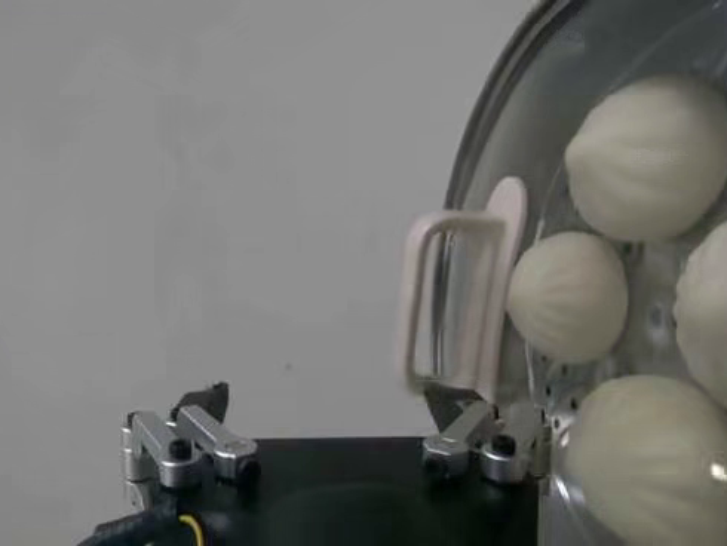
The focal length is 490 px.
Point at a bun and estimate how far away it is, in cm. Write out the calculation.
Position in the image: (649, 156)
Opposite edges: (588, 114), (714, 201)
Span in the image = sqrt((714 - 588)^2 + (201 - 114)^2) = 153 px
True span: about 6.6 cm
Depth = focal length * true span / span in the image = 490 * 6.6 / 153 = 21.1 cm
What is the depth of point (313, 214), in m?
0.541
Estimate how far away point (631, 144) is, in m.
0.216
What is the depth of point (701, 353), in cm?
17.5
